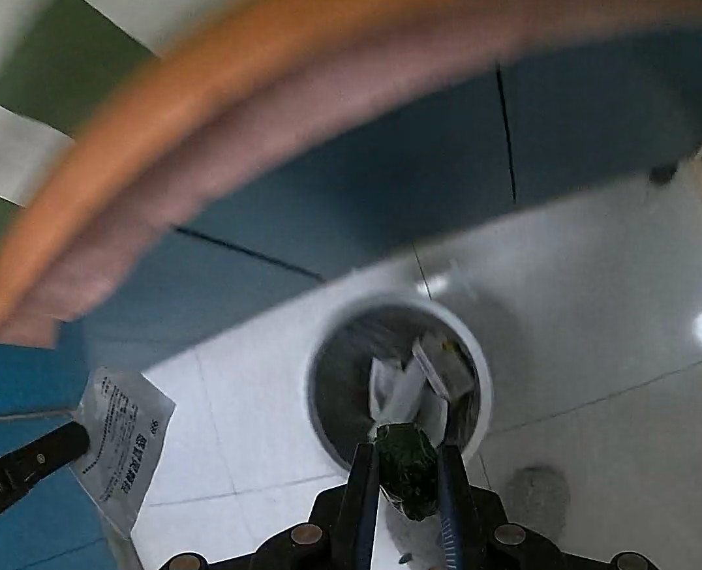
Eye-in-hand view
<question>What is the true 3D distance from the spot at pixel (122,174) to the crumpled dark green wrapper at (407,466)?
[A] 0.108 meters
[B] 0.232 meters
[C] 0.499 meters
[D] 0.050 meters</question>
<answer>B</answer>
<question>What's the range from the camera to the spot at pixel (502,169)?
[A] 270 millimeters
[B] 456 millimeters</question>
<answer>B</answer>
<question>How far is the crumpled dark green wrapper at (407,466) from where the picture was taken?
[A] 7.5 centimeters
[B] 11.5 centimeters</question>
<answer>B</answer>
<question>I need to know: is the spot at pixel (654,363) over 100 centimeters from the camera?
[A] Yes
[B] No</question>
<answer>B</answer>
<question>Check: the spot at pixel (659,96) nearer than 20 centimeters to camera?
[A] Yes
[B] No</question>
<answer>B</answer>
